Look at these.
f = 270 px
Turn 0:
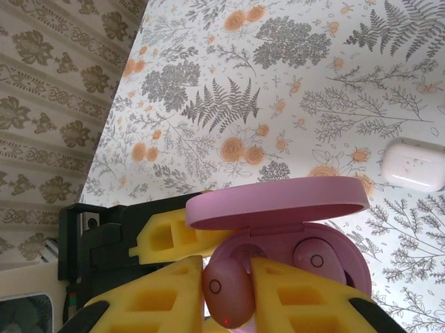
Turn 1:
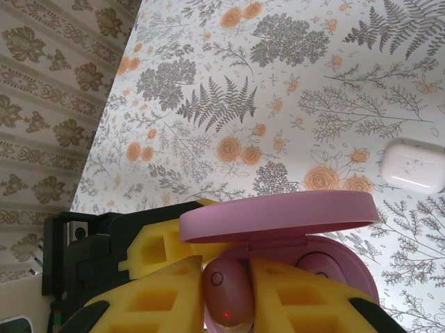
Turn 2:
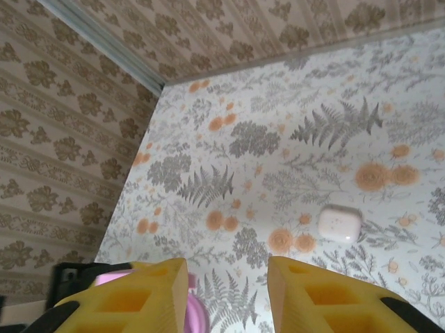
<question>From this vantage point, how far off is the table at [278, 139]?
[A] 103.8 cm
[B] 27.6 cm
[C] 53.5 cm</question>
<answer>C</answer>
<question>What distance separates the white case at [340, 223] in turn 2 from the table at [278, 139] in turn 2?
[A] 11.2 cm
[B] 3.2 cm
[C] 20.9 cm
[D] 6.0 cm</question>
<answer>C</answer>
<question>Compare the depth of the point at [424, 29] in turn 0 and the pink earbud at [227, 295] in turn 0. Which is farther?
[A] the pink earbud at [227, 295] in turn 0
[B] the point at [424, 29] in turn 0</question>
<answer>B</answer>
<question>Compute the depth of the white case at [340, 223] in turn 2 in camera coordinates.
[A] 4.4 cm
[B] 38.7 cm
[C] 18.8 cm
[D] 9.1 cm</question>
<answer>B</answer>
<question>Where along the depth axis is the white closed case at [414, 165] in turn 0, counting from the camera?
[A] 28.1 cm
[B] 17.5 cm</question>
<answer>A</answer>
